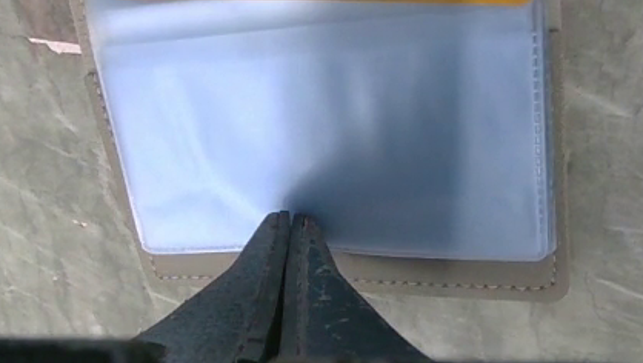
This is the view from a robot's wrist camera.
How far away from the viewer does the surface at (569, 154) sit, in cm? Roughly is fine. Roughly 13 cm
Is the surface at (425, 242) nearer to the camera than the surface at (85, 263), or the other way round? The surface at (425, 242)
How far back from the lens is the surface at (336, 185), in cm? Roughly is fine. Roughly 14 cm
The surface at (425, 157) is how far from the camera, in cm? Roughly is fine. Roughly 13 cm
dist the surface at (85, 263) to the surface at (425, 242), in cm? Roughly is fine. Roughly 10 cm
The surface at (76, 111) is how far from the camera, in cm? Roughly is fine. Roughly 17 cm
